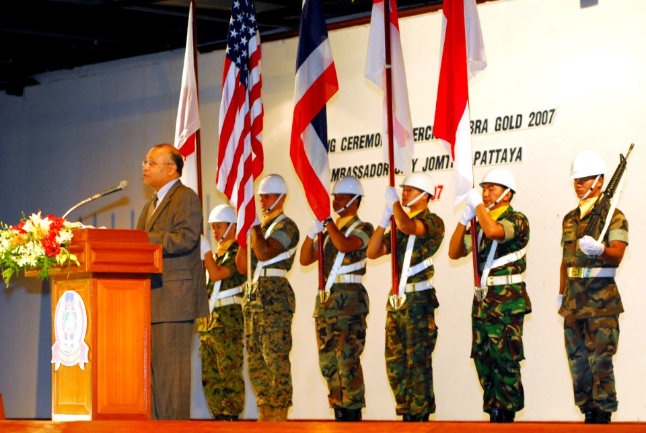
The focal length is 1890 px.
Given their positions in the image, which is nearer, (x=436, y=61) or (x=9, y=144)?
(x=436, y=61)

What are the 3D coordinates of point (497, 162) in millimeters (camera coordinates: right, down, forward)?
(1299, -403, 14050)

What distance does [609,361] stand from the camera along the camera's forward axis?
36.4 feet

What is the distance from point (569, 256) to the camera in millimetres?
11581

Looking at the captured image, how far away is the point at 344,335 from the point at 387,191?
1146mm

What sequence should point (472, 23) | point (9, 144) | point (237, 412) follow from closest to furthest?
point (472, 23)
point (237, 412)
point (9, 144)

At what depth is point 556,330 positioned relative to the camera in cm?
1353

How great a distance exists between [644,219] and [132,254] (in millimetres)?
5009

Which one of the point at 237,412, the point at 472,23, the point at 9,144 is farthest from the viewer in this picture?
the point at 9,144

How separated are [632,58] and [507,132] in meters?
1.32

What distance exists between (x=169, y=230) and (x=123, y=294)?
27.2 inches

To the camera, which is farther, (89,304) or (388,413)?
(388,413)

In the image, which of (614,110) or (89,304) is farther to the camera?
(614,110)

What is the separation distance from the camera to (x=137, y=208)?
17.9 meters

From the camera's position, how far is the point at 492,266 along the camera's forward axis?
11472 millimetres

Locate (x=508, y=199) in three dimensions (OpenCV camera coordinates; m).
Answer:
(1.16, -0.11, 11.83)

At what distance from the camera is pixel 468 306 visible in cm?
1427

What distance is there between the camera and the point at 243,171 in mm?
13140

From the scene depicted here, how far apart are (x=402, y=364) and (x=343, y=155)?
396 cm

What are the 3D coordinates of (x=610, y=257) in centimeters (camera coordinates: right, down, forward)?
(170, 24, 1114)

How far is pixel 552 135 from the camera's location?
44.9 ft

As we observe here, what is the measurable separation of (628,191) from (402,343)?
7.08 ft

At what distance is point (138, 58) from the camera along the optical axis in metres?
18.3
